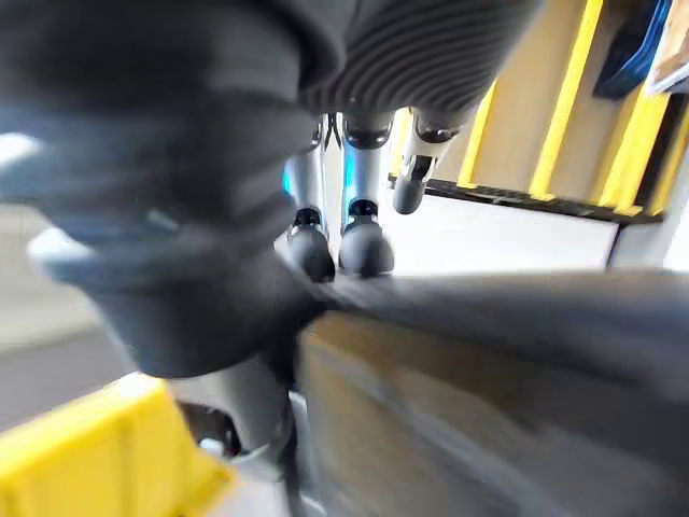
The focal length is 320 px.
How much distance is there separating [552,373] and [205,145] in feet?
0.267

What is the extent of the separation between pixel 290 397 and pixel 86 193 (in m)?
0.064

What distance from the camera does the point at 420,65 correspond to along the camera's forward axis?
0.067m

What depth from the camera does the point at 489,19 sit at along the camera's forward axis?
0.205 feet

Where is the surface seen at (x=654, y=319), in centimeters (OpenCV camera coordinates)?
(7.6, 1.2, 7.7)

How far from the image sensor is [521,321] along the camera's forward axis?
8.1 cm

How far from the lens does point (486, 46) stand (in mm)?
67

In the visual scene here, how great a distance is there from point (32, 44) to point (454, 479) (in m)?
0.095

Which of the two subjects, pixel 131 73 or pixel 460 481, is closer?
pixel 131 73

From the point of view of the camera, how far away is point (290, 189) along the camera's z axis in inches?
5.28

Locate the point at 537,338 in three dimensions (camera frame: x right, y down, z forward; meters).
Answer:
(0.048, 0.016, 0.077)

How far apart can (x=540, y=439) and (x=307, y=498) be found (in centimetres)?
6.7

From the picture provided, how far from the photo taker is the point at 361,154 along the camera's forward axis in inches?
5.32

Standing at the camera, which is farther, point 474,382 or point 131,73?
point 474,382

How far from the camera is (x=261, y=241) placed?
67 millimetres

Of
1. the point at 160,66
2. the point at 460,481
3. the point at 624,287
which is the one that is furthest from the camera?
the point at 624,287

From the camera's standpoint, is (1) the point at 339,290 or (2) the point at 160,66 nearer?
(2) the point at 160,66

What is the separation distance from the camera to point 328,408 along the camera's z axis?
0.081m

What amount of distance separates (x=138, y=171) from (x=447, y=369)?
0.234ft

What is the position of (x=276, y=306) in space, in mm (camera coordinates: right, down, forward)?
(-15, 9, 80)

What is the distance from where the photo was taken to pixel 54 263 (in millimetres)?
58

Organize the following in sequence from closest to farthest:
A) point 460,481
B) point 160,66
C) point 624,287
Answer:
point 160,66, point 460,481, point 624,287
